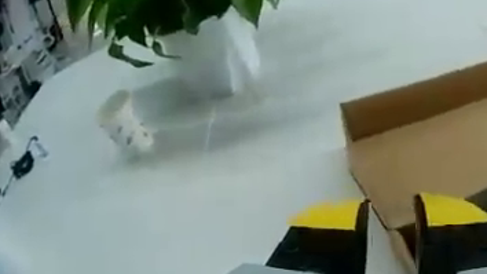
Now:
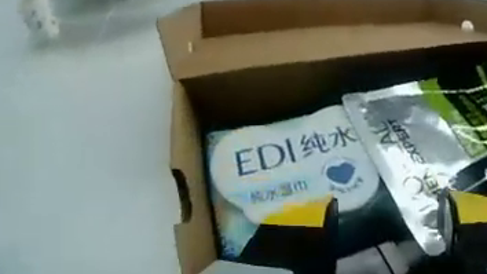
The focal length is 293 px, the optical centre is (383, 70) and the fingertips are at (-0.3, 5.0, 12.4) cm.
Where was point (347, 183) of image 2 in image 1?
out of view
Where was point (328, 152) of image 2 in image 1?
out of view
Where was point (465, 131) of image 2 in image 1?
out of view
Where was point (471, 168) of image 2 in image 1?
out of view
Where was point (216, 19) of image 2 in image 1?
[365, 120]
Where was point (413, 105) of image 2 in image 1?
out of view
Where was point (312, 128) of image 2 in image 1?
out of view
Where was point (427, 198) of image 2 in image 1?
out of view
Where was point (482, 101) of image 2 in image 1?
out of view
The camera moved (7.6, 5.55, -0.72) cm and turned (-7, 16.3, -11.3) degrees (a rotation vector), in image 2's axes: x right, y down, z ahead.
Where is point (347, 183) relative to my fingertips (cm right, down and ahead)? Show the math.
Match in image 1: out of view, so can't triangulate
Depth by eye ~ 15.3 cm
Right of the camera ~ -2.0 cm
Down from the camera ~ 6.3 cm
From the fingertips = (right, down, depth) - fingertips = (-2.0, 6.3, 15.3) - (-0.3, 5.0, 12.4) = (-1.7, 1.3, 2.9) cm
Is that point where the fingertips would close? no
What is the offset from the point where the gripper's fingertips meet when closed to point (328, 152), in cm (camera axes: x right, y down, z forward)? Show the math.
Match in image 1: out of view, so can't triangulate
Depth by eye ~ 16.7 cm
Right of the camera ~ -3.3 cm
Down from the camera ~ 4.8 cm
From the fingertips = (right, down, depth) - fingertips = (-3.3, 4.8, 16.7) - (-0.3, 5.0, 12.4) = (-3.0, -0.2, 4.3) cm
Is that point where the fingertips would close? no
